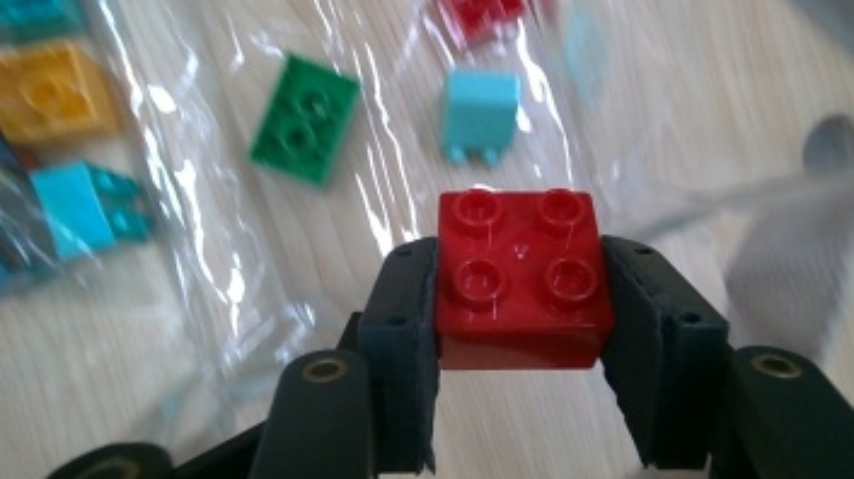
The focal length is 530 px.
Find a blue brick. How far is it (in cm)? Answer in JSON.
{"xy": [22, 8], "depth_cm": 19.5}
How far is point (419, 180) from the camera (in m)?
0.25
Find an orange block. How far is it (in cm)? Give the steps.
Location: (47, 88)
Edge pixels: (38, 47), (60, 141)
Size in the image = √((60 − 38)² + (141 − 47)²) = 97 px
Physical size ≈ 3.4 cm
Depth = focal length × physical size / size in the image = 530 × 3.4 / 97 = 18.6 cm
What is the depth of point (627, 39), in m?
0.27
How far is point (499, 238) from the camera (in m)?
0.10
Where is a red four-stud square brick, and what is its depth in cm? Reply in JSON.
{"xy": [523, 306], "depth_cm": 9.2}
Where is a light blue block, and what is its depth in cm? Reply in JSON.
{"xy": [482, 90], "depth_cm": 22.1}
